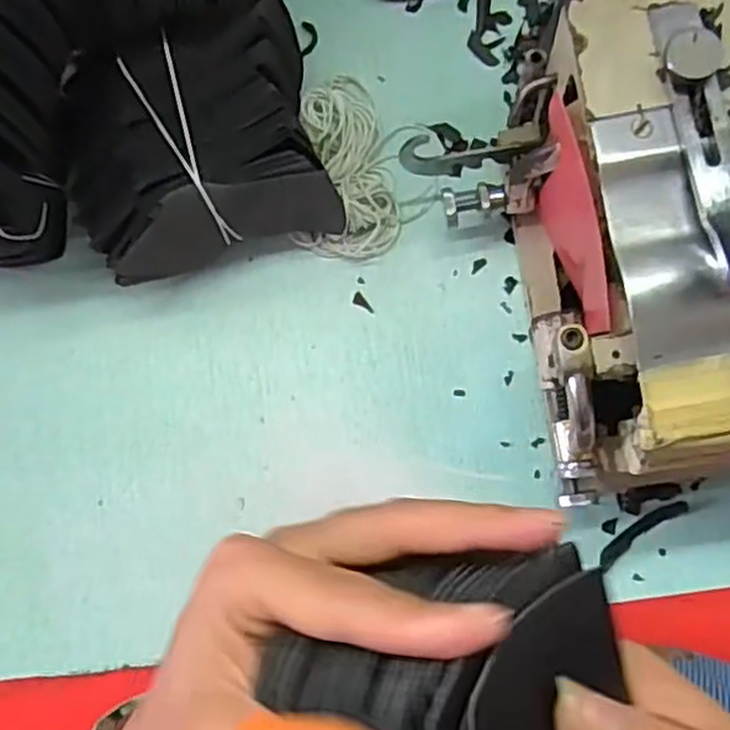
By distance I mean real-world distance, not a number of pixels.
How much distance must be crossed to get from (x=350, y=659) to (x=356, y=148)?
1.203ft

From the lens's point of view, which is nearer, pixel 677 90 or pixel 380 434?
pixel 677 90

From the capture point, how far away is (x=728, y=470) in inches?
17.54

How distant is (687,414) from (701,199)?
0.308 ft

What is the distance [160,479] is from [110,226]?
163mm

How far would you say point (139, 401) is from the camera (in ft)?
1.623

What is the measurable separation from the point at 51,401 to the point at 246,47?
0.850 feet

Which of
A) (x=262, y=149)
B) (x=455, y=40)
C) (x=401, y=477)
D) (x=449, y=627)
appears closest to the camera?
(x=449, y=627)

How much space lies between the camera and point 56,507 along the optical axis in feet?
1.607

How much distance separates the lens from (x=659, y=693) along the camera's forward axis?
220 millimetres

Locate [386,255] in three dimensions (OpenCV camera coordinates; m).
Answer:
(0.014, -0.071, 0.490)

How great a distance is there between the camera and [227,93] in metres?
0.437

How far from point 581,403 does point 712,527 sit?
167mm

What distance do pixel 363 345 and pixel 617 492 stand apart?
18.3 centimetres

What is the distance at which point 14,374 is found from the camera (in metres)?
0.506

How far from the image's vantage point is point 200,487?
1.584 feet

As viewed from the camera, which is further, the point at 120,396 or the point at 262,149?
the point at 120,396

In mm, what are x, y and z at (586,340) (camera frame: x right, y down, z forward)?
(103, -11, 345)

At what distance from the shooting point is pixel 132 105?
0.442 metres

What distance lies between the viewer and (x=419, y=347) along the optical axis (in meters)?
0.479

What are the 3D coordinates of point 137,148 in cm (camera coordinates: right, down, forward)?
(-13.2, -12.5, 43.6)

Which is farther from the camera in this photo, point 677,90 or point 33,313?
point 33,313

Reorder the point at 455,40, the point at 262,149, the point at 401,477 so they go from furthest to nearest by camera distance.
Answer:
the point at 455,40
the point at 401,477
the point at 262,149
